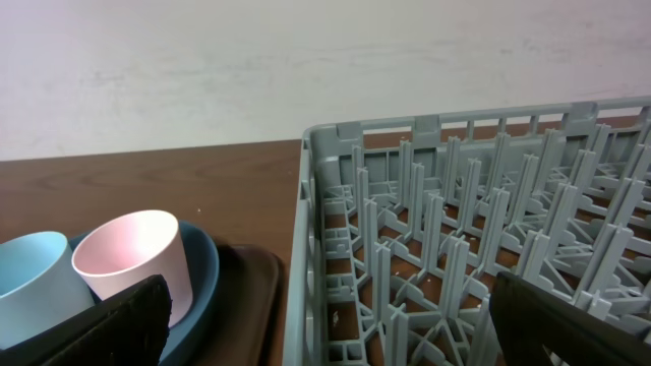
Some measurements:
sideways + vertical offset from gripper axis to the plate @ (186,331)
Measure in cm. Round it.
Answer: left: 10; down: 12
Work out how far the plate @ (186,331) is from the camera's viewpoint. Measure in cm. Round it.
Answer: 23
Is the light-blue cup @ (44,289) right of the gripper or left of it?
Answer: left
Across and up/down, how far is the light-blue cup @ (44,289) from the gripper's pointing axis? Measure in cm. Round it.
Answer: left: 20; down: 9
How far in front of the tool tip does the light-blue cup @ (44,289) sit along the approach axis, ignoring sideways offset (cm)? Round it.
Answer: 10
